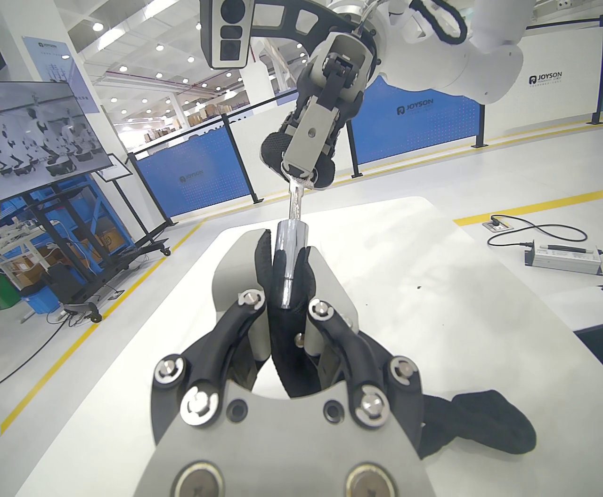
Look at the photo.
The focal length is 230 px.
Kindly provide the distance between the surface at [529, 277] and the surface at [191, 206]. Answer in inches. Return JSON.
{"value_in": 144.9}
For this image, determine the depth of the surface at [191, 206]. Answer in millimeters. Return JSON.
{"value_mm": 3439}
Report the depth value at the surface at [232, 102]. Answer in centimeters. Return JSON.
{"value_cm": 445.3}
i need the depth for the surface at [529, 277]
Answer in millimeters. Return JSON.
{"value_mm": 945}
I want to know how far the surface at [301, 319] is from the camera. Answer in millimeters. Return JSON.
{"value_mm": 107}
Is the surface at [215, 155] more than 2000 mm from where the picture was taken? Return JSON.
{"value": true}
